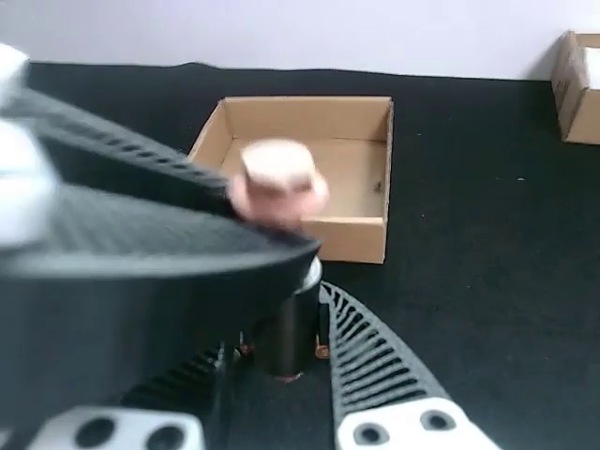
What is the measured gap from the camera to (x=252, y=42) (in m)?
0.51

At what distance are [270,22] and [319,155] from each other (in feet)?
0.60

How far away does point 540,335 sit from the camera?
25.4 cm

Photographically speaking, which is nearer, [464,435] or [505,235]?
[464,435]

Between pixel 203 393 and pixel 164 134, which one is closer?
pixel 203 393

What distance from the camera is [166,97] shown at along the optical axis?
1.721ft

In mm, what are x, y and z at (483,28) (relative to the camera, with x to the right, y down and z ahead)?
(191, -193, 435)

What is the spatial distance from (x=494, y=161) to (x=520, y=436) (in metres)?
0.24

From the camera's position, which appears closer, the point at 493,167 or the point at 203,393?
the point at 203,393

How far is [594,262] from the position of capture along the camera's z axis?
28.5 centimetres

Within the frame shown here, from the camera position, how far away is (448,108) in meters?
0.46

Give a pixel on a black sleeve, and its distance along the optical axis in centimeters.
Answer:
[290,333], 11.8 centimeters

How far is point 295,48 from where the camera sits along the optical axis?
50.0 cm

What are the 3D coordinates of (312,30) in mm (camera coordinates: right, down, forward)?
(20, -211, 480)

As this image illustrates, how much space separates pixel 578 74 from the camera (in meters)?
0.37

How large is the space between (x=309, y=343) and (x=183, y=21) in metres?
0.49

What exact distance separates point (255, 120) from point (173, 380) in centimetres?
35.2

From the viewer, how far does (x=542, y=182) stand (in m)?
0.35
